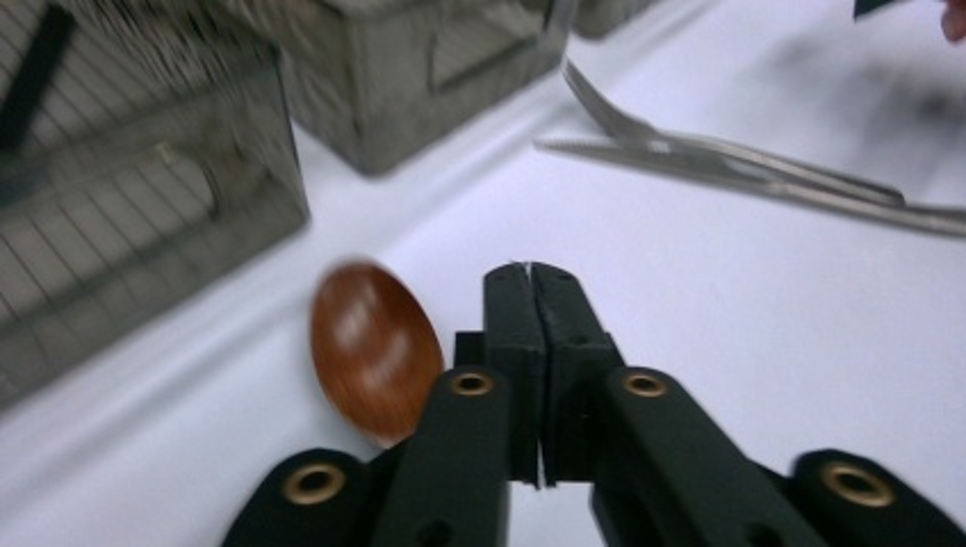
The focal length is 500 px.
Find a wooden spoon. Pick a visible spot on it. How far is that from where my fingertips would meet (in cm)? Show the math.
Where the fingertips would meet: pixel (525, 306), depth ≈ 11.4 cm
Wooden spoon: pixel (377, 354), depth ≈ 16.7 cm
Forward = object depth - fingertip depth = 16.7 - 11.4 = 5.3 cm
Right of the fingertips ≈ -4.5 cm
Down from the fingertips ≈ 2.0 cm
Straight-line distance = √(forward² + right² + down²) = √(5.3² + (-4.5)² + 2.0²) = 7.2 cm
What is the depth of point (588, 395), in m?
0.078
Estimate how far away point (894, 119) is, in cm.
30.3
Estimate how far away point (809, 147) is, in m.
0.279
